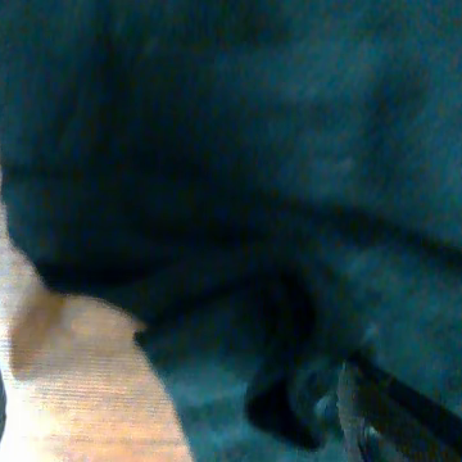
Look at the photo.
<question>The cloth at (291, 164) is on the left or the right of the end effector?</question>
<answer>right</answer>
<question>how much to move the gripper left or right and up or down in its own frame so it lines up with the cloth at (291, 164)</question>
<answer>right: 25 millimetres, up: 47 millimetres</answer>
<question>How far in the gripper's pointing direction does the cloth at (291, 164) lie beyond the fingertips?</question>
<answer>13 millimetres</answer>
